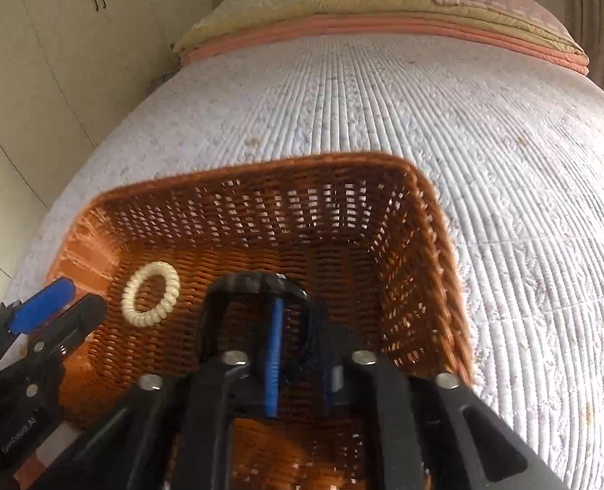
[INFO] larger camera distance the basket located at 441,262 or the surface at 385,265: The surface at 385,265.
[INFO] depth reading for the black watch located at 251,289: 12 cm.
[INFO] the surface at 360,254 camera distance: 18 cm.
